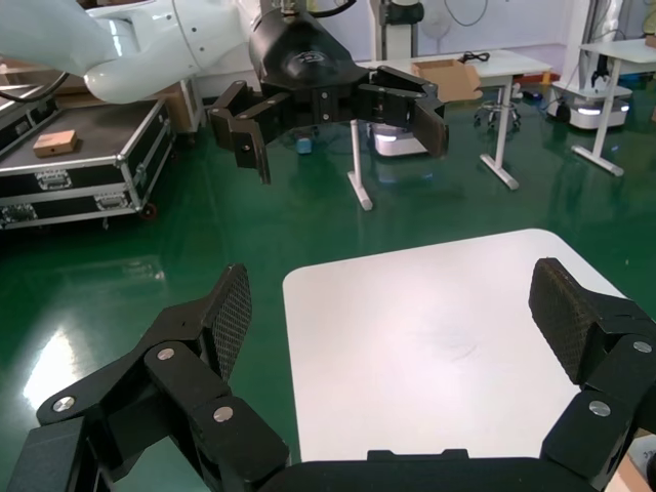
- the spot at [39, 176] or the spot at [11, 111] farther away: spot at [11, 111]
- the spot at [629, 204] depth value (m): 2.5
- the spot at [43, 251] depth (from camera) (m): 2.6
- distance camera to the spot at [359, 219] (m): 2.6
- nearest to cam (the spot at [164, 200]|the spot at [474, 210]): spot at [474, 210]
